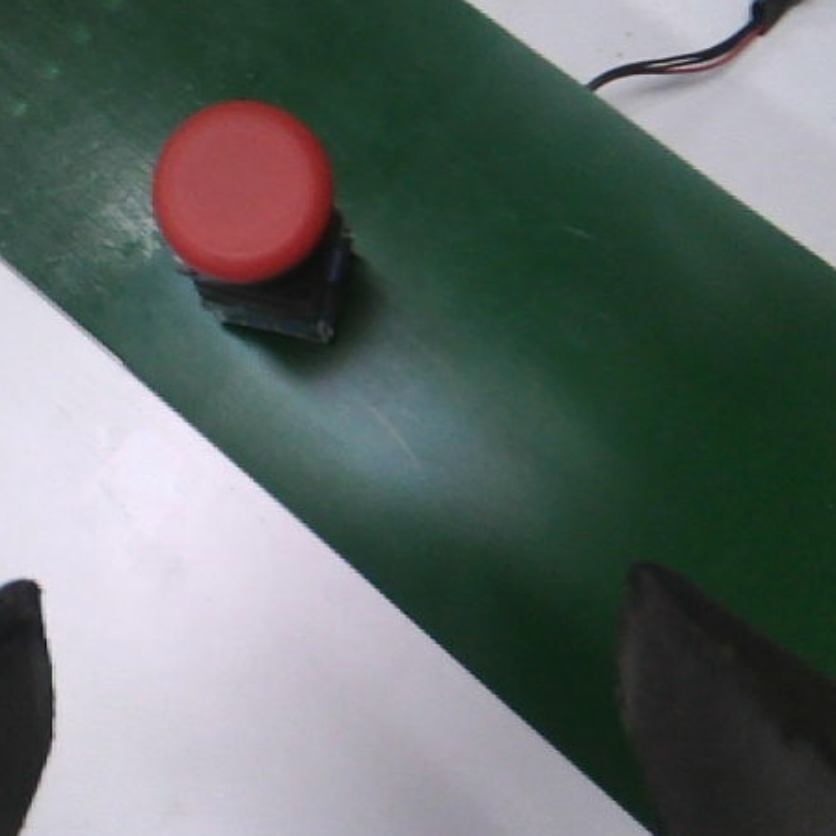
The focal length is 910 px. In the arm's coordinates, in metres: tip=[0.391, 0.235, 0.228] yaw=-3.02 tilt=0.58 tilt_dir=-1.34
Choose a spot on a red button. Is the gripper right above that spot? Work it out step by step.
Red button: at (242, 181)
Spot straight below the gripper: (390, 614)
Gap right in the picture ~ -0.025 m
Gap up in the picture ~ 0.093 m
Picture right, in the arm's axes = (cos(yaw), sin(yaw)) = (cos(-3.02), sin(-3.02)) = (-0.993, -0.121)
Picture up, in the arm's axes = (-sin(yaw), cos(yaw)) = (0.121, -0.993)
Move = gap right * picture right + gap up * picture up = -0.025 * (-0.993, -0.121) + 0.093 * (0.121, -0.993) = (0.036, -0.089) m
Target = tip + move = (0.391, 0.235) + (0.036, -0.089) = (0.427, 0.146) m
Length of the move = sqrt(0.036**2 + (-0.089)**2) = 0.096 m
Lined up (within 0.02 m)? 0.096 >= 0.02, so no
